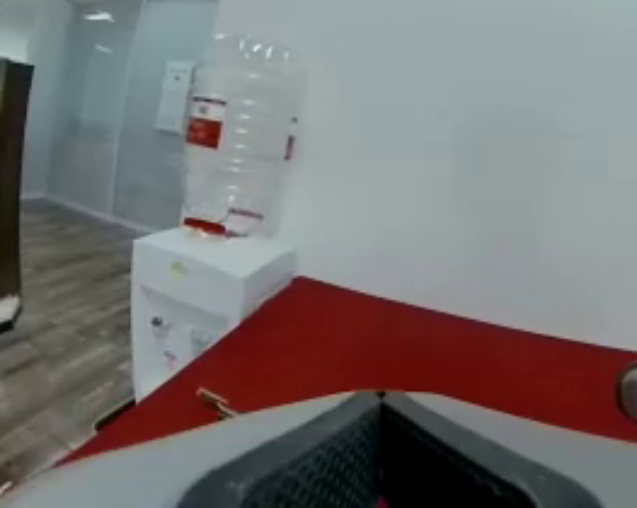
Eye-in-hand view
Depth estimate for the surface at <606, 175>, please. Approx. 27.5 inches
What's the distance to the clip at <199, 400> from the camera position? Approx. 19.7 inches
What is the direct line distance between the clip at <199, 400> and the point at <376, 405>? Approx. 18.4 inches
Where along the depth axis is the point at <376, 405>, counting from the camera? Approx. 4.1 inches
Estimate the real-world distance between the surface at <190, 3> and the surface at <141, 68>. Approx. 34.4 inches
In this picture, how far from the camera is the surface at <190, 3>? Approx. 126.7 inches
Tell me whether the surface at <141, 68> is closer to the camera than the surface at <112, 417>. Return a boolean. False
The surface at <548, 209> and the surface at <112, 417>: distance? Approx. 57.3 inches
